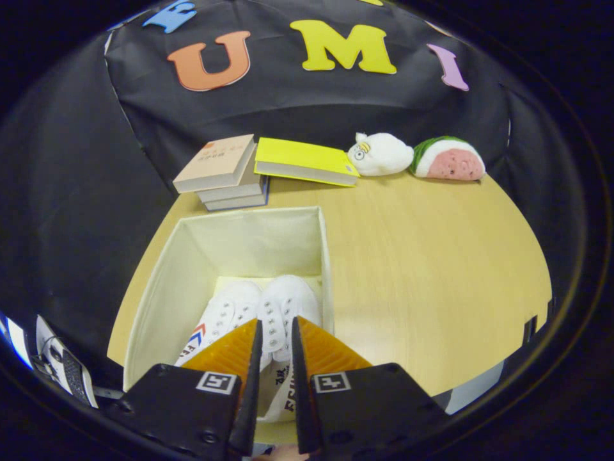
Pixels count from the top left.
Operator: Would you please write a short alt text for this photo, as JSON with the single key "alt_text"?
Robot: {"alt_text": "A gripper reaches towards a pair of white shoes in an open box on a table, with books and two small soft-looking objects behind."}
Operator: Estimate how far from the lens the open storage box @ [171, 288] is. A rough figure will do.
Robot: About 21 cm.
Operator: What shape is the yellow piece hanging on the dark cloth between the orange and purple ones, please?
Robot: The letter M
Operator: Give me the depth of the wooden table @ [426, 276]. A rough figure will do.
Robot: About 33 cm.
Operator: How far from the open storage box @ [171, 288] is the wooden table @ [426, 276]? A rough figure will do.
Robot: About 42 cm.
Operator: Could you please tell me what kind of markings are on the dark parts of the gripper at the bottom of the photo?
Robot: Black-and-white square tag markers
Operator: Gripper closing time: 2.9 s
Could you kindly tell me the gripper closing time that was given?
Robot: 2.9 s
